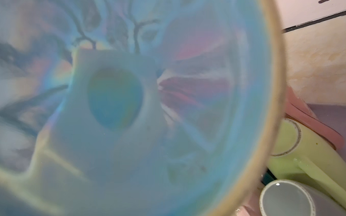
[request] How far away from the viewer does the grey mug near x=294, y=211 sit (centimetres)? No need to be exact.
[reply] About 21 cm.
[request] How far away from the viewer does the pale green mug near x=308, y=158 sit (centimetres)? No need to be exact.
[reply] About 24 cm.
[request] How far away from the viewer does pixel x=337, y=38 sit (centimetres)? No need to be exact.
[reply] About 42 cm.
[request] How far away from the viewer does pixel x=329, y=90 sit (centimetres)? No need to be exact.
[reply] About 37 cm.
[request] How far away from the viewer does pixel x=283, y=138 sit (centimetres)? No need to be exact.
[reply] About 26 cm.
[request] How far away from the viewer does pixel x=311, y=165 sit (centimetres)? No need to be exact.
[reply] About 24 cm.
